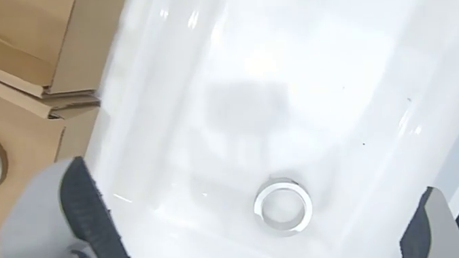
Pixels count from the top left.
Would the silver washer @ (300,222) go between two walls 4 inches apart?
Yes.

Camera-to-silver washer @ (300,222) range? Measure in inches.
10.7 inches.

